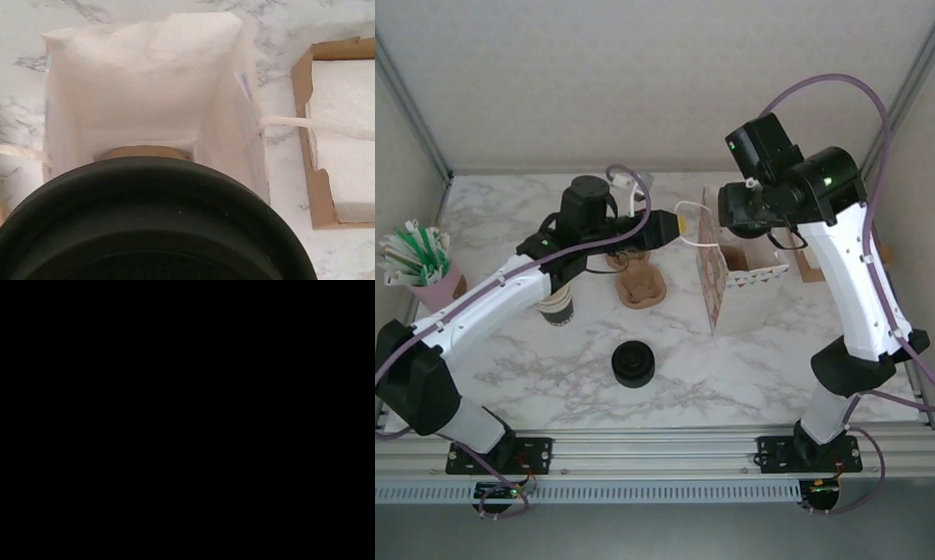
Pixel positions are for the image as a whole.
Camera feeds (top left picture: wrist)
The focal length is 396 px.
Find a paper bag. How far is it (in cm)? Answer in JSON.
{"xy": [141, 87], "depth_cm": 27.4}
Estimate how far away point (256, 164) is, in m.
0.220
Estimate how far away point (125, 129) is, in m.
0.374
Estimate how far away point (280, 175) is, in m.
0.472
